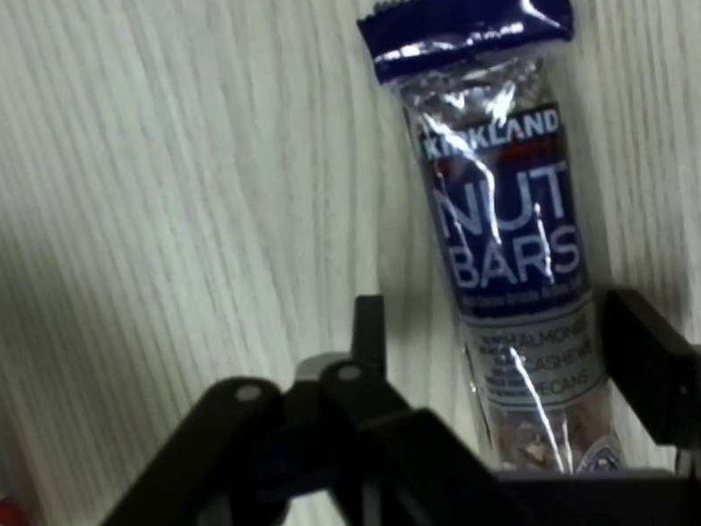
Depth to the surface at (553, 185), please. 5.5 inches.
Seen from the camera, which is farther off, the surface at (430, 288) or the surface at (242, 391)? The surface at (430, 288).
Say how far the surface at (553, 185) is from the surface at (430, 288). 1.8 inches.
How far do you reckon the surface at (581, 320) is from the surface at (181, 383)? 4.5 inches.
So how far is the surface at (242, 391) from the surface at (531, 362)? 2.7 inches.
Say which is nearer to the lens: the surface at (181, 383) or the surface at (531, 362). The surface at (531, 362).
Say whether the surface at (581, 320) is located less than 10 inches from the camera that shot this. Reply YES or NO. YES.
Camera-to-surface at (387, 205) range? 6.7 inches.
